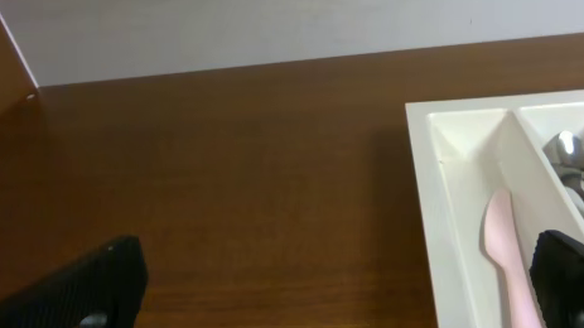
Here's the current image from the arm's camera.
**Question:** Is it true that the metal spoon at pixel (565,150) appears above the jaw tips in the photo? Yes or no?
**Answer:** Yes.

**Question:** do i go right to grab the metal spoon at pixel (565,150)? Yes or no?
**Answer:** yes

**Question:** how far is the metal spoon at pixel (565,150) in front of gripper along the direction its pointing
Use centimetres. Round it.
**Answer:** Estimated 23 centimetres.

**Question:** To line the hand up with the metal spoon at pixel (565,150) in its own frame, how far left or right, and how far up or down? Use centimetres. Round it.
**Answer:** Move 19 centimetres right and 11 centimetres down.

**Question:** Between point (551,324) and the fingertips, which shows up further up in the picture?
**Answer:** In the picture, the fingertips appear further up.

